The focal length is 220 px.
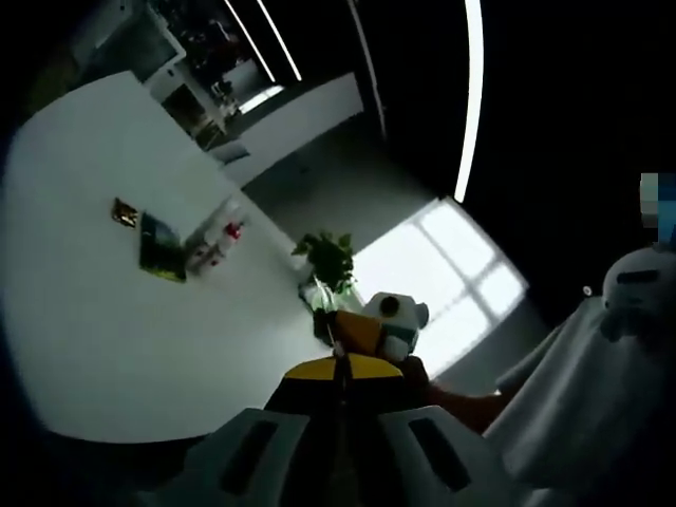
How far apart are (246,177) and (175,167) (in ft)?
8.304

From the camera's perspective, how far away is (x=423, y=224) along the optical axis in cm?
277.6

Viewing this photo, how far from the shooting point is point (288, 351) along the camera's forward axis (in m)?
0.612

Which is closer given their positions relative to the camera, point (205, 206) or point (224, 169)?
point (205, 206)

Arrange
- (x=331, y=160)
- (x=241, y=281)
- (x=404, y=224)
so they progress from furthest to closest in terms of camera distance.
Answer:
(x=331, y=160) → (x=404, y=224) → (x=241, y=281)

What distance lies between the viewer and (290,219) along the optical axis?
3.203 m

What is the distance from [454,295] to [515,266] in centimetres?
96.1

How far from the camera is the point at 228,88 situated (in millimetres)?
3798

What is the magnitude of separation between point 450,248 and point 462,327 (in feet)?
3.215

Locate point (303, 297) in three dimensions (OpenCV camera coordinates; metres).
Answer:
(-0.194, 0.220, 1.105)

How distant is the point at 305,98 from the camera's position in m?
2.376

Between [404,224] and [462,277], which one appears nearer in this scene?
[462,277]

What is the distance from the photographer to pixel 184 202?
1.715 feet

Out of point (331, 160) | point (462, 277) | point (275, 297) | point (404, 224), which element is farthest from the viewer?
point (331, 160)

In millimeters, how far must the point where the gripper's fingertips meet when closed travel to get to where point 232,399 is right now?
322

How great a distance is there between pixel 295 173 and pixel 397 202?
5.796ft

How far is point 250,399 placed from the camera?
332 mm

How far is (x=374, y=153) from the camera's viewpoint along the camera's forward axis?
3370 millimetres

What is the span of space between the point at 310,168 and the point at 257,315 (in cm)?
333.6

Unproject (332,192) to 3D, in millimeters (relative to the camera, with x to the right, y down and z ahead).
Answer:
(-147, -894, 3225)

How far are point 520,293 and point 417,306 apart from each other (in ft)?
9.229

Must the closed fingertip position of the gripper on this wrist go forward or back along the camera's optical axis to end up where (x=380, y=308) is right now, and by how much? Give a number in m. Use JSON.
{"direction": "forward", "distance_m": 0.140}

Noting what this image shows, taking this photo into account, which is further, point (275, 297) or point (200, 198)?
point (275, 297)

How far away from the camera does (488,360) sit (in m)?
1.925

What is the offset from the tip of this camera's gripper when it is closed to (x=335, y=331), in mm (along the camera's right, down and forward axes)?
(-2, 3, 24)

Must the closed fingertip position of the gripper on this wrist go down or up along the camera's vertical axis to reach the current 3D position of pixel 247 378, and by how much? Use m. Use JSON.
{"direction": "down", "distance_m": 0.200}

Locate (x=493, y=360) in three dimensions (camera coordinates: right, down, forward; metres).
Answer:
(1.720, 1.216, 1.901)
